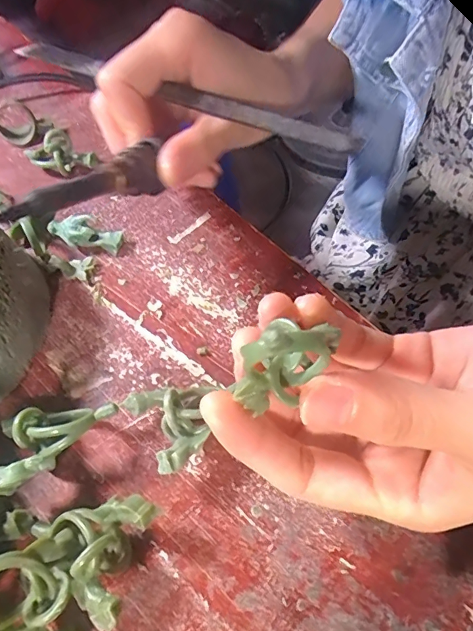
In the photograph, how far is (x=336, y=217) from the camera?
1.529 ft

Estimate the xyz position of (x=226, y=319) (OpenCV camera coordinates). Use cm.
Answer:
(-0.5, 0.2, 21.1)

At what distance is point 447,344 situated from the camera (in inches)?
6.28

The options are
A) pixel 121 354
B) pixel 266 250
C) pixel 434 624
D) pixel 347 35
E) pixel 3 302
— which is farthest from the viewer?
pixel 347 35

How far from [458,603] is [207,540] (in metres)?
0.09

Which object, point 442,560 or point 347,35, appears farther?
point 347,35

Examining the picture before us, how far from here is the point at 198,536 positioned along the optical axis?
160 mm

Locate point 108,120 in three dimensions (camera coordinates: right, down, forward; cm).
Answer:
(-6.1, -9.3, 21.1)

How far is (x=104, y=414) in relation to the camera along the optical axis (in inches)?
6.77

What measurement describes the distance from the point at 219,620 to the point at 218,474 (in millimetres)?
47

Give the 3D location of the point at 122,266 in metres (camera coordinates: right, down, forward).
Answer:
(-0.059, -0.025, 0.229)

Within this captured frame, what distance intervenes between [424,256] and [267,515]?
0.25 metres

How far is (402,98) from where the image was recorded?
1.018ft

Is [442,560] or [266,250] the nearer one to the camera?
[442,560]

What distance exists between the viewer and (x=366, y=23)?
0.27 m

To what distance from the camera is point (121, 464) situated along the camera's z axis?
175mm

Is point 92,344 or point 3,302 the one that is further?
point 92,344

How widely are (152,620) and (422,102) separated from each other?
250 mm

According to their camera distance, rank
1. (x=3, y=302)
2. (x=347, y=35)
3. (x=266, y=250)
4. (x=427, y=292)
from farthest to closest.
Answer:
(x=427, y=292) → (x=347, y=35) → (x=266, y=250) → (x=3, y=302)

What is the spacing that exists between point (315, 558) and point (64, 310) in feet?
0.51

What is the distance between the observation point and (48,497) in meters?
0.17

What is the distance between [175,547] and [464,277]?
272 mm

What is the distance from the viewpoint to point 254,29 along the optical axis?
161.8cm
